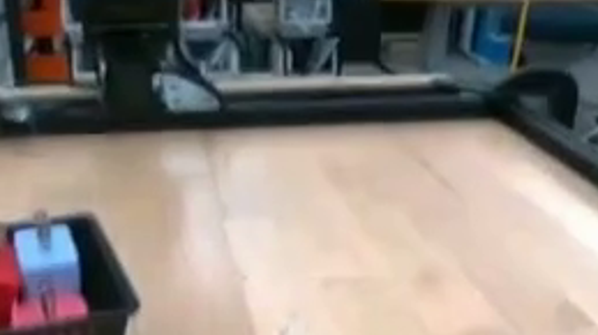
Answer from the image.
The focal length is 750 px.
I'm wondering whether the light blue block at (47,257) is less wide than 50 millimeters.
A: No
B: Yes

B: Yes

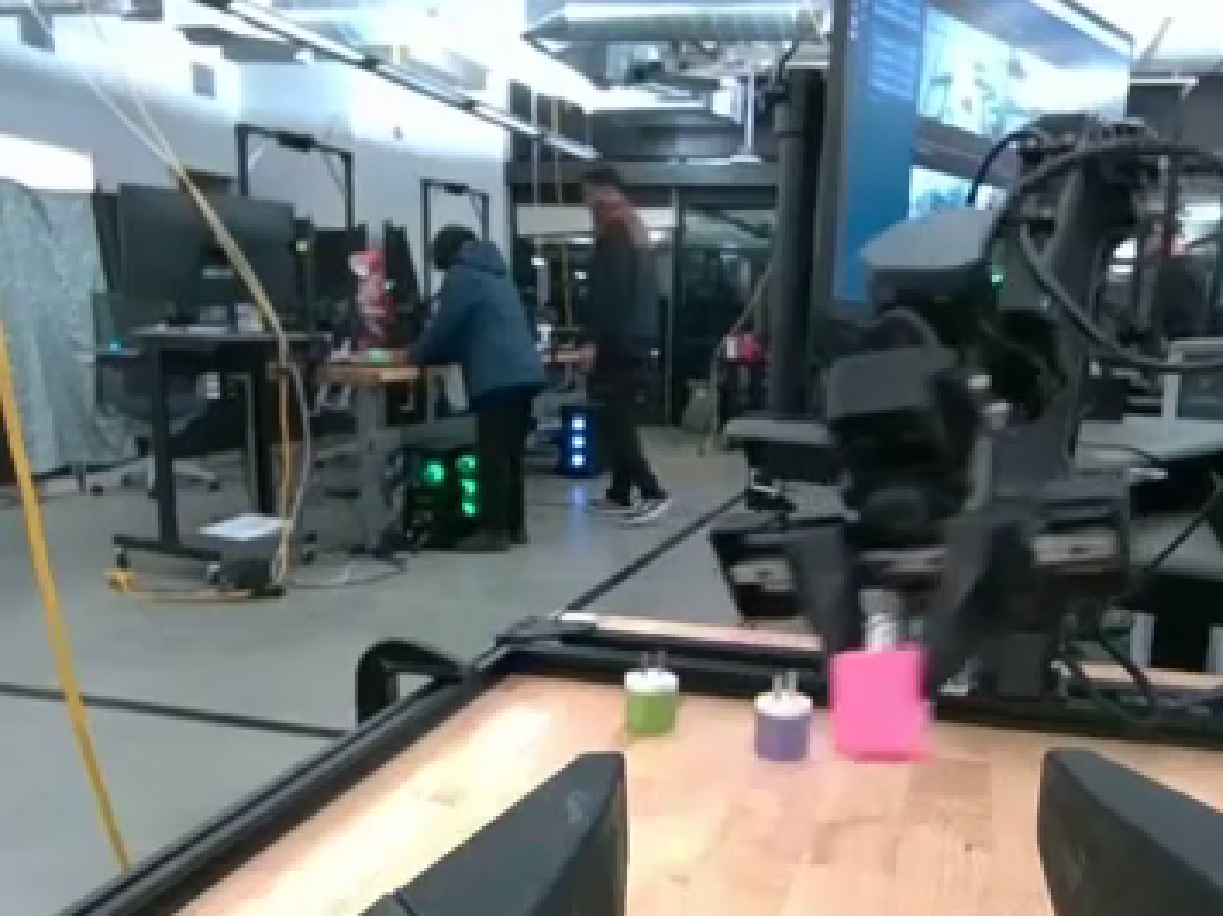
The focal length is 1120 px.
I'm wondering whether the red charger block is less wide than 68 millimeters.
A: No
B: Yes

B: Yes

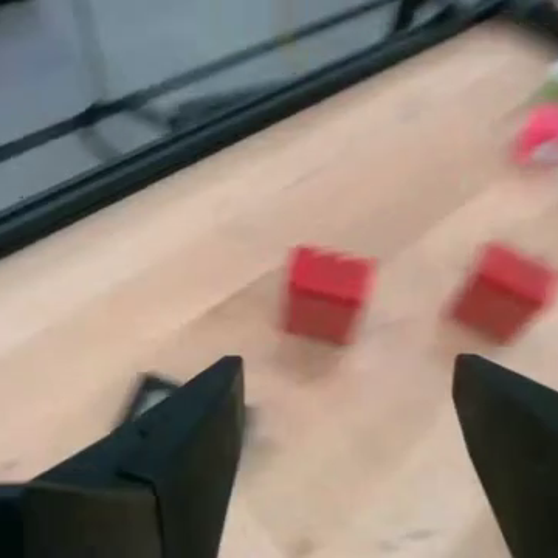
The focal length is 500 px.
I'm wondering whether the red block at (329,289) is less wide than 70 millimeters.
A: No
B: Yes

B: Yes

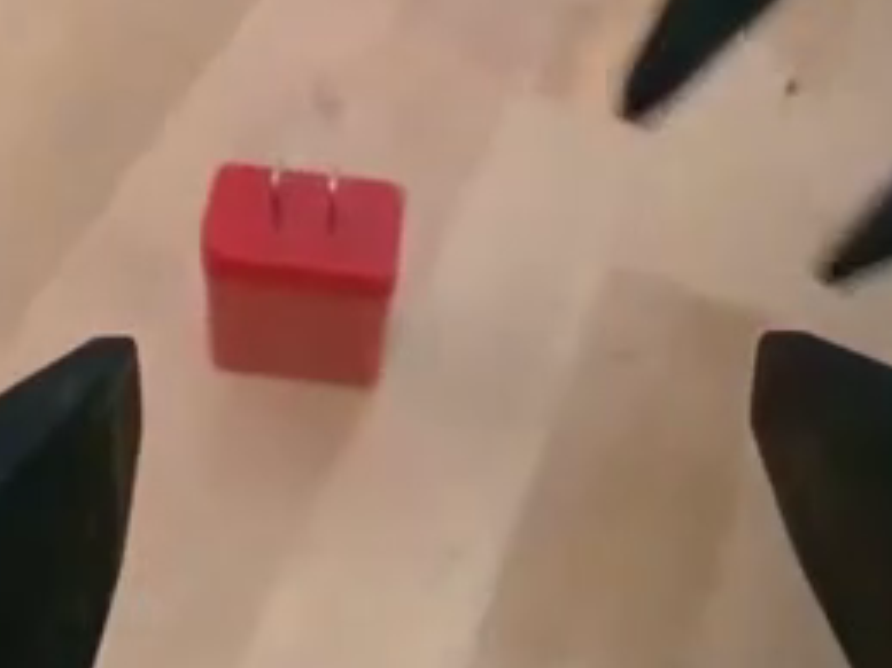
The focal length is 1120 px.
I'm wondering whether the small red plastic block at (297,232) is less wide than 20 millimeters.
A: Yes
B: No

B: No

